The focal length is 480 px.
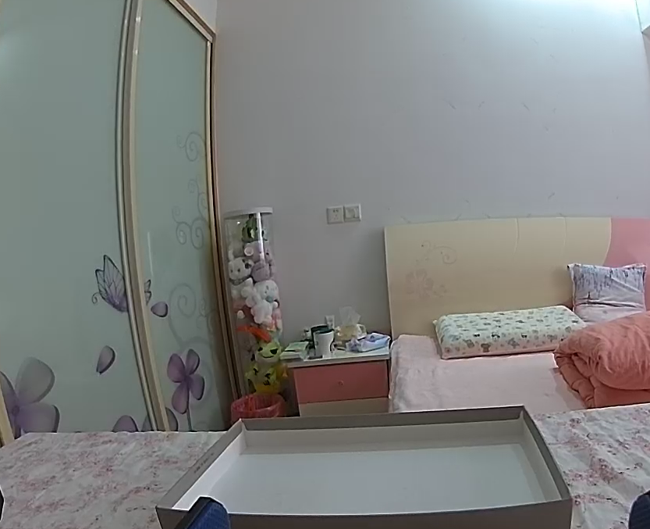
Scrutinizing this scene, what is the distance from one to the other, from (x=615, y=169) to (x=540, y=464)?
7.840 ft

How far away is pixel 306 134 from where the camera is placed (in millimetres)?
2477

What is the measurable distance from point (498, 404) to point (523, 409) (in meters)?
0.972

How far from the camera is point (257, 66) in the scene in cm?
251.2

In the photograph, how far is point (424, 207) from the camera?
7.842 feet

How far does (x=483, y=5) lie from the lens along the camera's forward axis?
230.4 centimetres

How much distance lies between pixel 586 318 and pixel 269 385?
5.045 feet

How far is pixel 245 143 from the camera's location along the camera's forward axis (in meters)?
2.530

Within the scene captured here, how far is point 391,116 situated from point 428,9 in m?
0.674

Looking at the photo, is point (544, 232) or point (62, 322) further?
point (544, 232)

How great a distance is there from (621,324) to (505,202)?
1.171 meters

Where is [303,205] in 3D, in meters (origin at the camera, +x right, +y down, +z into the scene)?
(-0.118, -0.307, 2.491)

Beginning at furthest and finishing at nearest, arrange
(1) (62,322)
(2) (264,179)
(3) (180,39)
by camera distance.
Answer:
(2) (264,179) → (3) (180,39) → (1) (62,322)

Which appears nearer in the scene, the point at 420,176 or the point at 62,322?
the point at 62,322

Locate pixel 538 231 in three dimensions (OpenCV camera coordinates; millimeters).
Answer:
(1042, -191, 2235)

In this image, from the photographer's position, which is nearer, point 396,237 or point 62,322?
point 62,322

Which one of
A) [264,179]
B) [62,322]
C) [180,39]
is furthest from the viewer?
[264,179]

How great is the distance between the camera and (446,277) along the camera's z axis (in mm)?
2304

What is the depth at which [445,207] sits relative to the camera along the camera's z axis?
93.45 inches

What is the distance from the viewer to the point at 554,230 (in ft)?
7.283

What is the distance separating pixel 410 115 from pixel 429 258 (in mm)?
755

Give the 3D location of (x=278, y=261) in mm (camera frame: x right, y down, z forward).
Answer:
(-240, -20, 2514)

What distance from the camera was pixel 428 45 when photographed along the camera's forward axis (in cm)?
236.1
